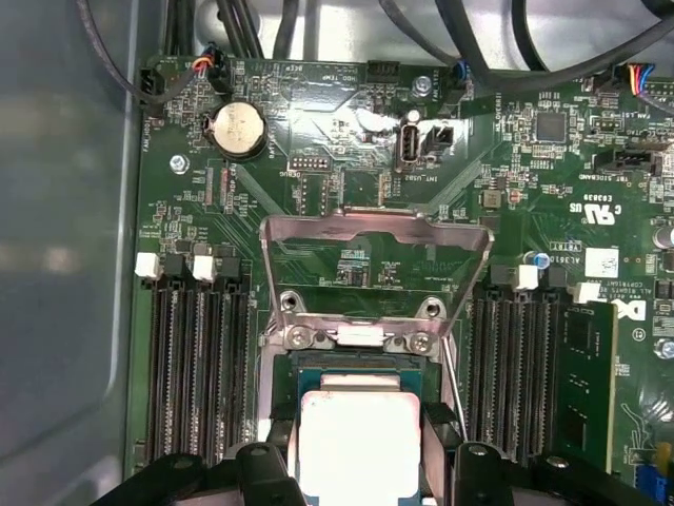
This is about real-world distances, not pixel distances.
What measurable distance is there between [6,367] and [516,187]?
0.178 m

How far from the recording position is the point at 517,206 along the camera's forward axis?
16.5cm

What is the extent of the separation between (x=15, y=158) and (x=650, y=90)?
8.72 inches

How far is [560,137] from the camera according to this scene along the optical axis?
16.5 cm

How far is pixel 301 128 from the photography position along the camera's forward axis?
0.166m

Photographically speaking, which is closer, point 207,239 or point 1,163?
point 1,163

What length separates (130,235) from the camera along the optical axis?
0.164m

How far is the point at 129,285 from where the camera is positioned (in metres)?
0.163

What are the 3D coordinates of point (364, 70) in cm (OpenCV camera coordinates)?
(1.1, -7.5, 16.6)

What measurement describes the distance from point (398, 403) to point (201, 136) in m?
0.126

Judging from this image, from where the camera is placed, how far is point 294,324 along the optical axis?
162 mm

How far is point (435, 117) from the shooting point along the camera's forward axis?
0.544 feet

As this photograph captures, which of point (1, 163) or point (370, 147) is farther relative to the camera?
point (370, 147)

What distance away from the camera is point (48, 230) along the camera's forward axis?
0.395 feet

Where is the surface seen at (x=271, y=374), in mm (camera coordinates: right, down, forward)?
(-26, 46, 163)

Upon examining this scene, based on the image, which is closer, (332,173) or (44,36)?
(44,36)

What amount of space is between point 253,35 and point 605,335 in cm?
17.8

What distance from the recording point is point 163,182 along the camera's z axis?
16.6 cm

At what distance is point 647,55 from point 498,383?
0.154 metres

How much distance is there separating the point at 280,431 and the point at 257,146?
102 mm

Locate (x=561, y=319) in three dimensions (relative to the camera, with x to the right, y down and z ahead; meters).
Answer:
(0.086, 0.024, 0.158)
